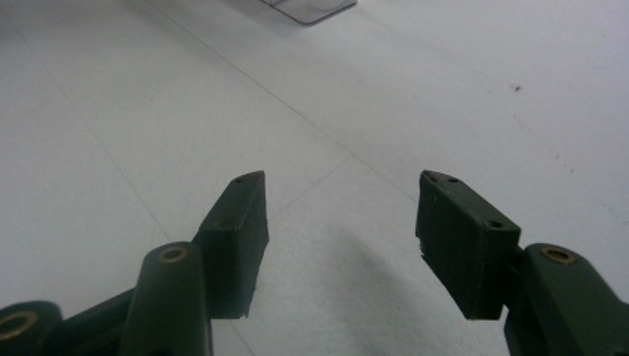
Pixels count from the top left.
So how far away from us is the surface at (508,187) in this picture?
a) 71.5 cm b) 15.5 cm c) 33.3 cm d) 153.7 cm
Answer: b)
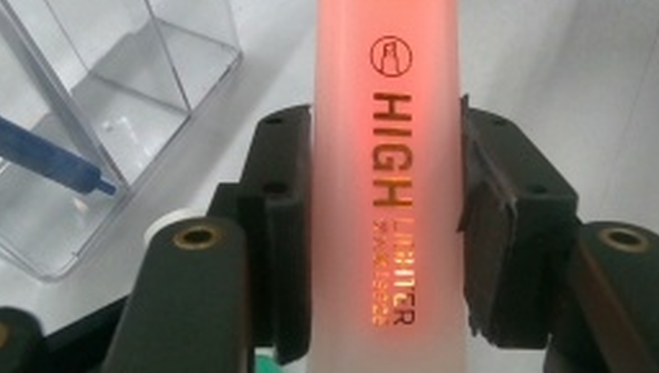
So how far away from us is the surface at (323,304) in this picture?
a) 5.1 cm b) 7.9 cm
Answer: b)
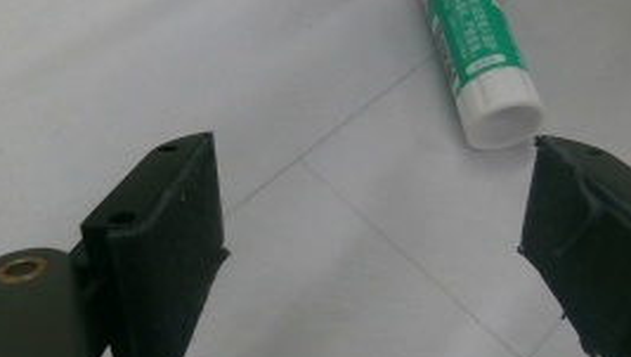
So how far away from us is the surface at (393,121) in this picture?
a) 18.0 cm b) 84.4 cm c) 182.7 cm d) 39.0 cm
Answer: a)
